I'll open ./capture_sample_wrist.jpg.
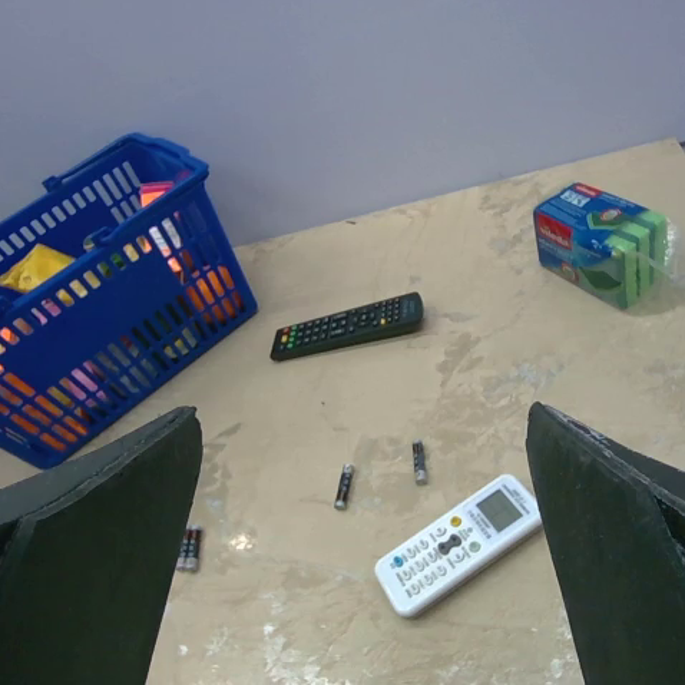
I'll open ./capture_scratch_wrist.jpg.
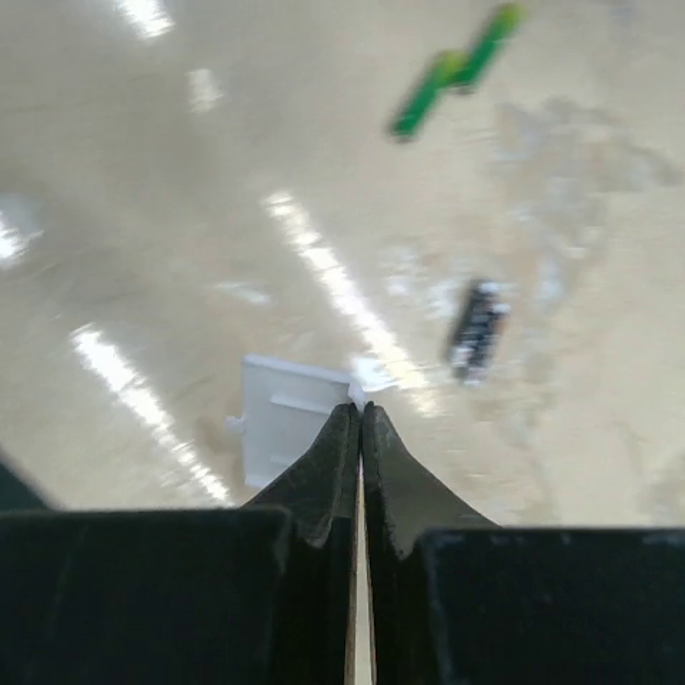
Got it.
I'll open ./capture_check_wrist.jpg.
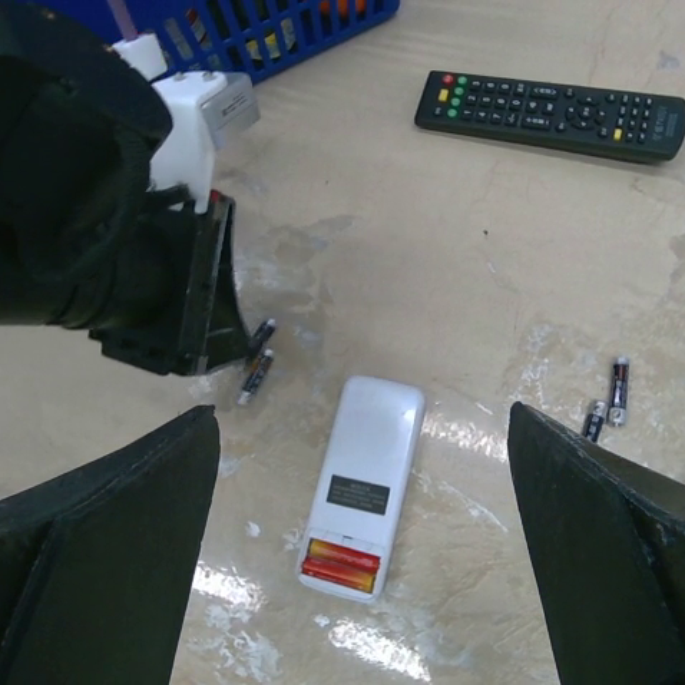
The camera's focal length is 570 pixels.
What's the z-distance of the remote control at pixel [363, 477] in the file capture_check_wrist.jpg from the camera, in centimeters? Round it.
35 cm.
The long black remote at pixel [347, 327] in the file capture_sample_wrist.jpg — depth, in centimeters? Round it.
63 cm.
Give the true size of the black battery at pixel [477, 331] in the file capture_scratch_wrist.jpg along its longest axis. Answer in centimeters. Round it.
5 cm.
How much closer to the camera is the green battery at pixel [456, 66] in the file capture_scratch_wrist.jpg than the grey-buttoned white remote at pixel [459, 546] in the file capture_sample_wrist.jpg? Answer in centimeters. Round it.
17 cm.
